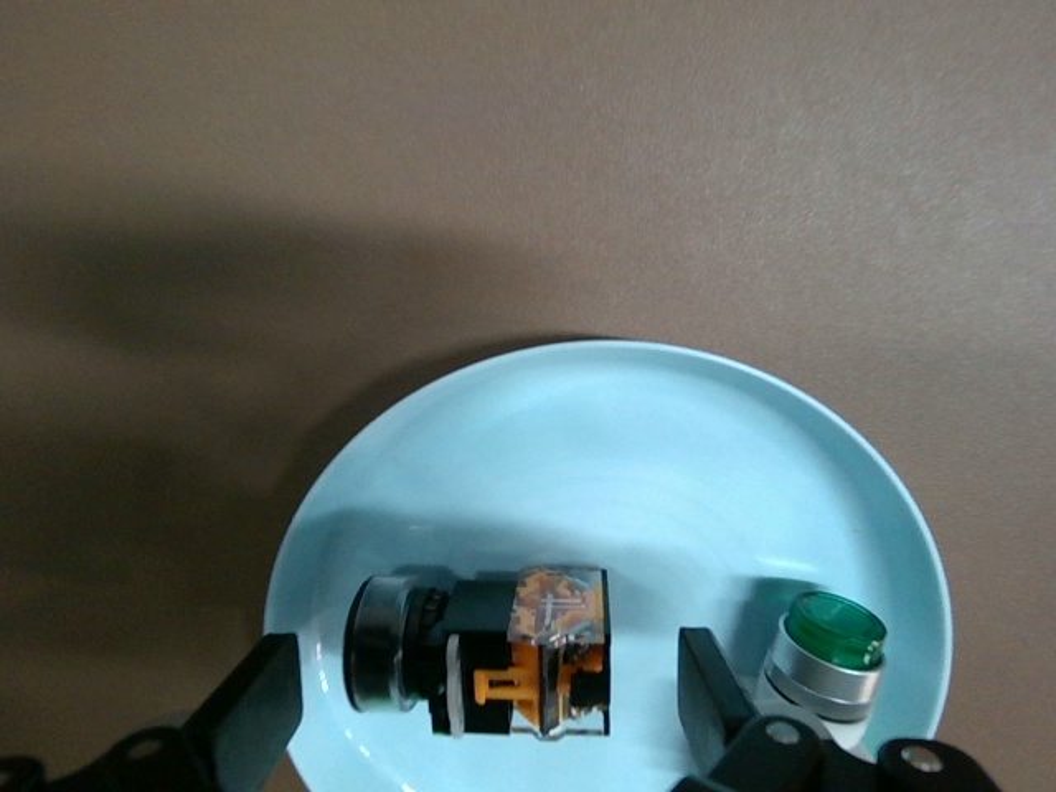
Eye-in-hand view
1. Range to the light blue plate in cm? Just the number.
17.5
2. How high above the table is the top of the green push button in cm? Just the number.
2.8
